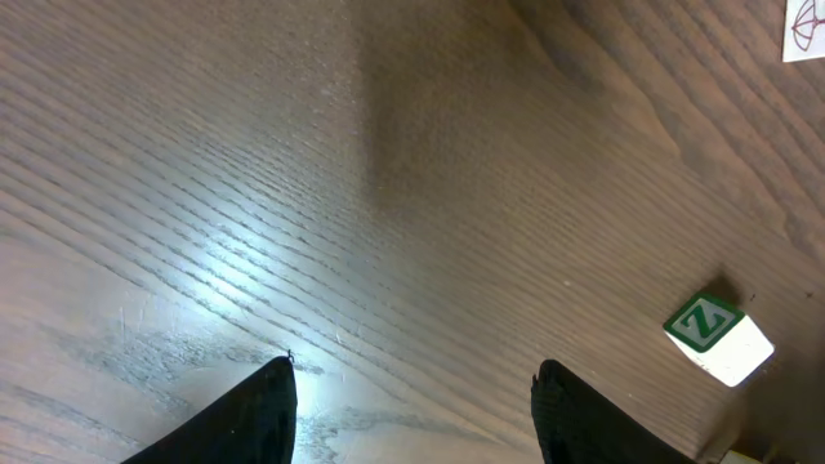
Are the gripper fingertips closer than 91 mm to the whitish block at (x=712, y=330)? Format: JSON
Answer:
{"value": false}
